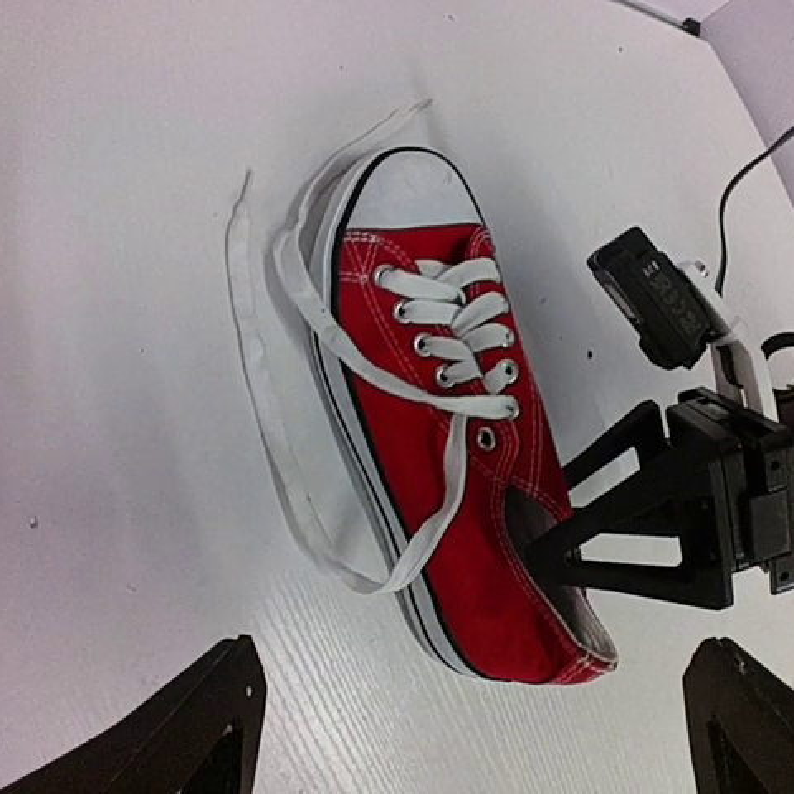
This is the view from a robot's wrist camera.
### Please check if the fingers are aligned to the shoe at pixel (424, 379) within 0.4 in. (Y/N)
N.

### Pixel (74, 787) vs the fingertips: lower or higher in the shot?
Lower.

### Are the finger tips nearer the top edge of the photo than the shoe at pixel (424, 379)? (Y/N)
N.

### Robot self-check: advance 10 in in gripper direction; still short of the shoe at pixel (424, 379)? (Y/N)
N.

